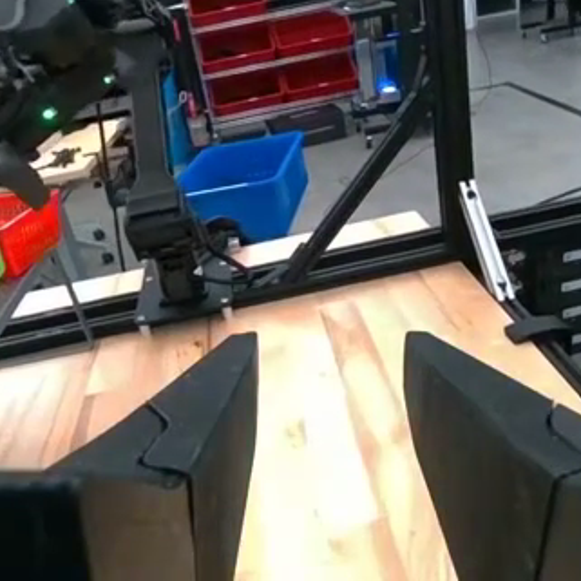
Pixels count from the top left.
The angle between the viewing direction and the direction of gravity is 60 degrees.
